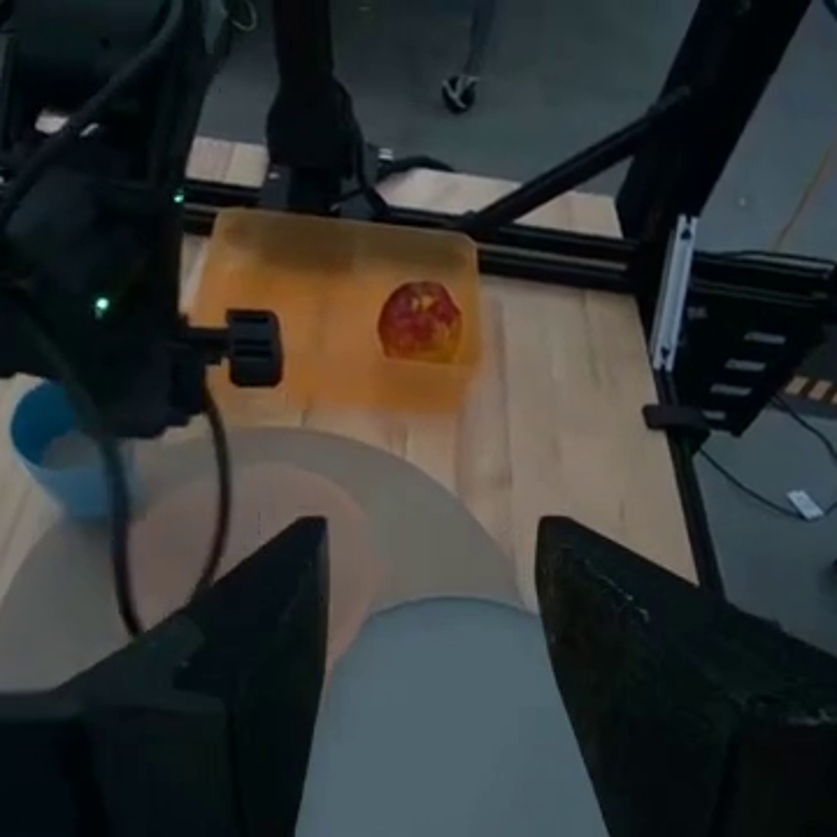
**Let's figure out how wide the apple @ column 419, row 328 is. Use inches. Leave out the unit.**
2.7

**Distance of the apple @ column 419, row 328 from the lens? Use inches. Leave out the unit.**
25.2

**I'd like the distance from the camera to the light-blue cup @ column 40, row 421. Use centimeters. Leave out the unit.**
51.5

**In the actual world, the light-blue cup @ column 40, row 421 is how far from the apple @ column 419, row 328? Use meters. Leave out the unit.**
0.305

